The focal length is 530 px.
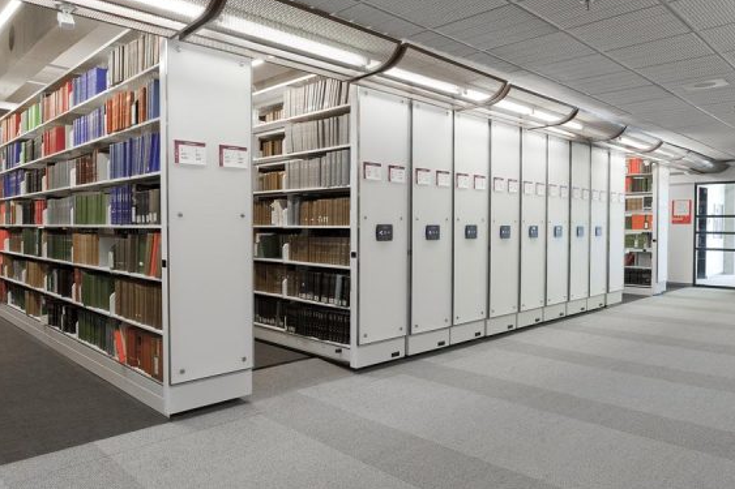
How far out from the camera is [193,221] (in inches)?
140

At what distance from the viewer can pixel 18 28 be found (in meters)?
5.42

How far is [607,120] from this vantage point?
261 inches

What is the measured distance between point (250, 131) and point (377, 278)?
5.85 feet

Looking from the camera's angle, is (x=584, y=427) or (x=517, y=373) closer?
(x=584, y=427)

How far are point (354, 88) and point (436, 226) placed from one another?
163 cm

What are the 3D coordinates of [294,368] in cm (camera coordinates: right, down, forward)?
(-66, 111, 474)

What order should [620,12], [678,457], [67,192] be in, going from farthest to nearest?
1. [67,192]
2. [620,12]
3. [678,457]

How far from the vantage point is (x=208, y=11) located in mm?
2916

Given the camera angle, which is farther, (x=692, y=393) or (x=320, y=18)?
(x=692, y=393)

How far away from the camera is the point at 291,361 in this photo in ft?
16.2

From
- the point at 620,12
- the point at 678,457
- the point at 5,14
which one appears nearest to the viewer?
the point at 678,457

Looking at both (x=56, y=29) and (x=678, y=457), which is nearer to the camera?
(x=678, y=457)

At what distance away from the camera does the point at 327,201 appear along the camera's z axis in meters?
4.93

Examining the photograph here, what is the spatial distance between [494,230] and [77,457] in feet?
15.2

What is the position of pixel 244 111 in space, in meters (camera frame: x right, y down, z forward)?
(-0.88, -0.96, 3.77)

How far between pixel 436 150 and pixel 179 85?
2722 millimetres

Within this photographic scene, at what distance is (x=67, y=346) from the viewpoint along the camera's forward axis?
5.08 meters

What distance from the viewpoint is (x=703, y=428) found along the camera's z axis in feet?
11.4

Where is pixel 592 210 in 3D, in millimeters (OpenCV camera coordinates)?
(3393, -514, 7971)

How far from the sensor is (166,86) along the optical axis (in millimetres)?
3379

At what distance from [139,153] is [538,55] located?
3.33 metres

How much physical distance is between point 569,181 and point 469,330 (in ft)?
9.84
